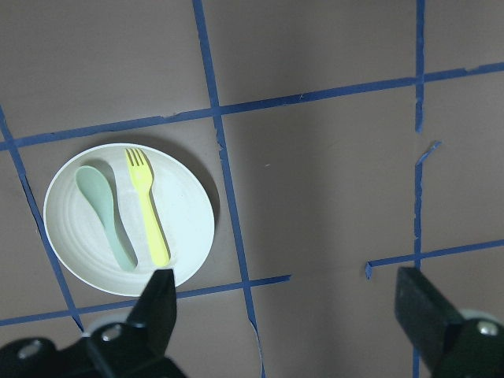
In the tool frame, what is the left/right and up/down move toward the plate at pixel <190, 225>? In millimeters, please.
left: 104 mm, down: 71 mm

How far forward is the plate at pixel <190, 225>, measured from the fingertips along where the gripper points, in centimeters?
around 29.3 cm

